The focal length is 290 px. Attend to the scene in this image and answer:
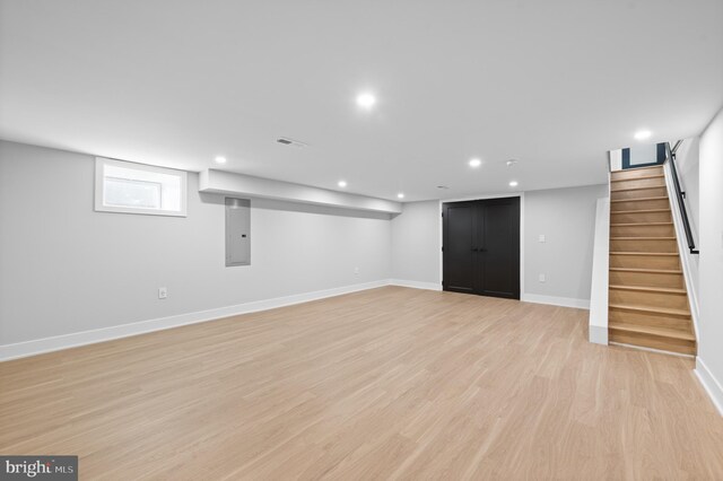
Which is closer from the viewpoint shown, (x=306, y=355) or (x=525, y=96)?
(x=525, y=96)

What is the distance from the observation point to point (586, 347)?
337cm

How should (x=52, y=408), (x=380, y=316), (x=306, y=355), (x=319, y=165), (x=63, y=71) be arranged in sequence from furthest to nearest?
1. (x=380, y=316)
2. (x=319, y=165)
3. (x=306, y=355)
4. (x=52, y=408)
5. (x=63, y=71)

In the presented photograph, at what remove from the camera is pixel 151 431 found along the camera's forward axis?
6.27 feet

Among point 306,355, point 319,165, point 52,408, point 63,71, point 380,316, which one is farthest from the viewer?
point 380,316

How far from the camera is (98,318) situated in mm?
3562

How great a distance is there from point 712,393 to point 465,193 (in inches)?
187

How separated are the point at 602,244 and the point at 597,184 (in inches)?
69.8

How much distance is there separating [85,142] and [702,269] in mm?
6157

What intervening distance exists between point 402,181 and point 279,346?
130 inches

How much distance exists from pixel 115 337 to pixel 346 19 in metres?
4.41

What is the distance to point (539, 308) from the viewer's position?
536 cm

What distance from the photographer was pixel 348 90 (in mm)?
2006

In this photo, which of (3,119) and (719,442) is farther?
(3,119)

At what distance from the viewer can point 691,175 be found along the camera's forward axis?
11.2 feet

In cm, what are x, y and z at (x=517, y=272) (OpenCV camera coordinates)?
(328, 68, 612)

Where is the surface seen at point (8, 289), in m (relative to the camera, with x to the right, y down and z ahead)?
(-3.65, 0.51, 3.02)

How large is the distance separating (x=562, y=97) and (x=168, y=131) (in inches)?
132

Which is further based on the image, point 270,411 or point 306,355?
point 306,355

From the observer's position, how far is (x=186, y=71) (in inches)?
70.1

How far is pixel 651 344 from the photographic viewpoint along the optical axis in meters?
3.26

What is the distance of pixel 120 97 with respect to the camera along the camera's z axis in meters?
2.11

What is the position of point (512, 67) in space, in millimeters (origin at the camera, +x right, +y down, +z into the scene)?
(887, -1020, 1718)
